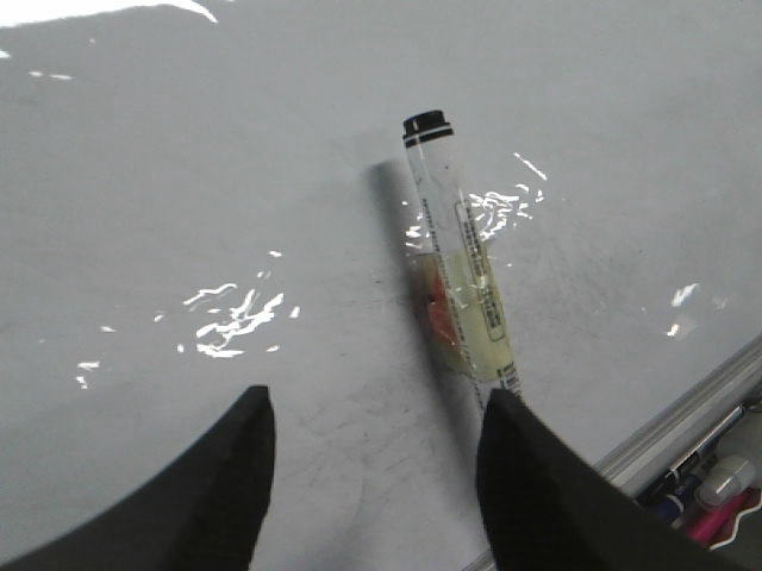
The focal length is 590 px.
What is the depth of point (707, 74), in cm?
30.7
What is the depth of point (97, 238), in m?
0.150
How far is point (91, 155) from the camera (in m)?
0.151
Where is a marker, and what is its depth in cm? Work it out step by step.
Pixel: (472, 320)
Edges: (421, 114), (481, 381)
Span in pixels = √((481 - 421)² + (381 - 114)²) = 274 px
Real span ≈ 8.5 cm
Depth = focal length × real span / span in pixels = 590 × 8.5 / 274 = 18.3 cm
